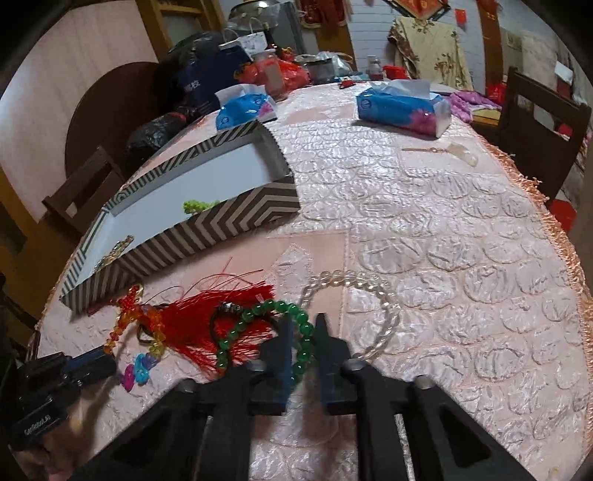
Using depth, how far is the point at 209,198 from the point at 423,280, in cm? 23.7
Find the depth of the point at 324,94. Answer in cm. 50.4
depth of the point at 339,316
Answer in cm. 12.9
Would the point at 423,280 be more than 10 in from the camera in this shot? nope
